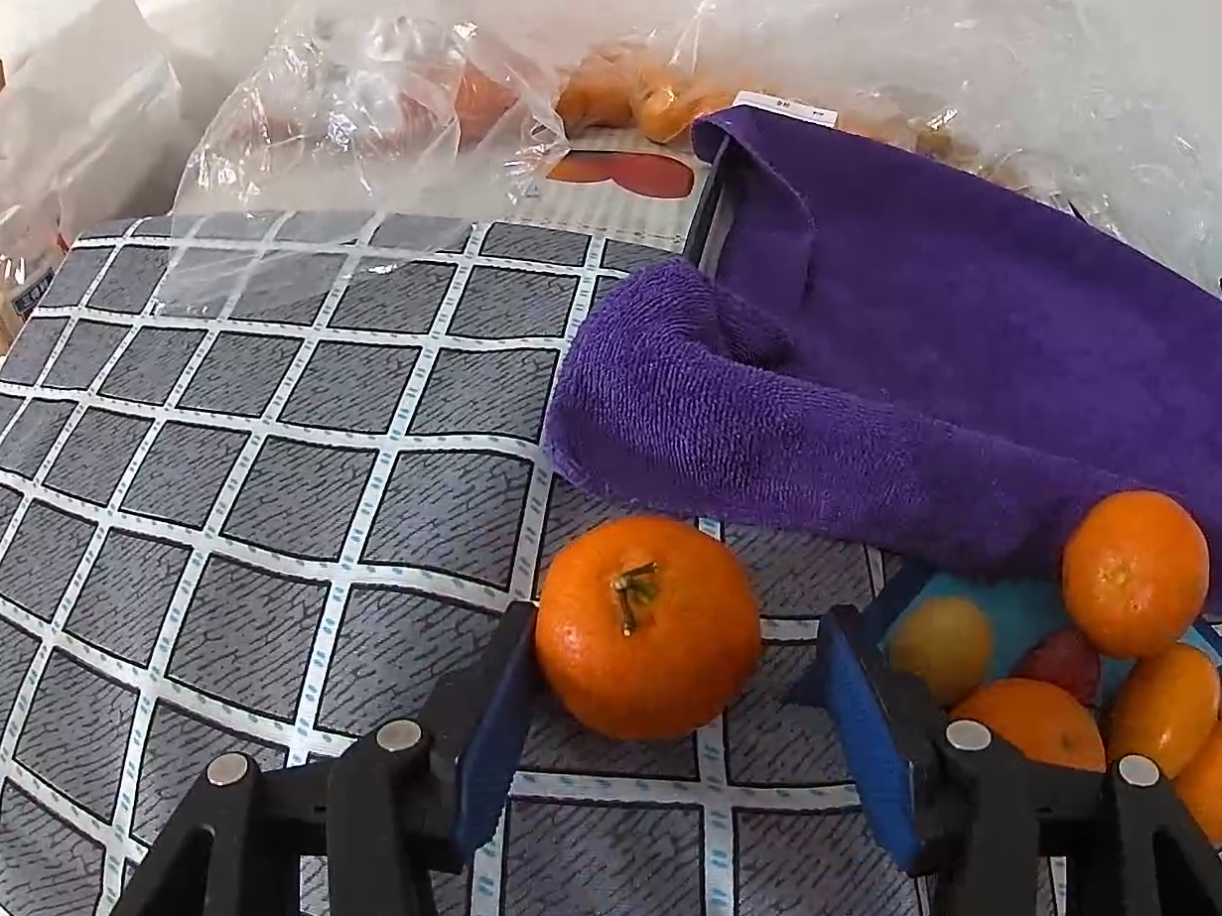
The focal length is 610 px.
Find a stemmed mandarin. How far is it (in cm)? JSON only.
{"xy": [646, 626], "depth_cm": 9.7}
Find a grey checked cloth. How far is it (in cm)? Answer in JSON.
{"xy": [227, 487], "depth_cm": 12.6}
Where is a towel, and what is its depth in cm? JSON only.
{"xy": [952, 358], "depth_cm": 20.2}
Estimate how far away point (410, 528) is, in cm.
12.9
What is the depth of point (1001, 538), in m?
0.136
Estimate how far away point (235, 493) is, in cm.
12.6
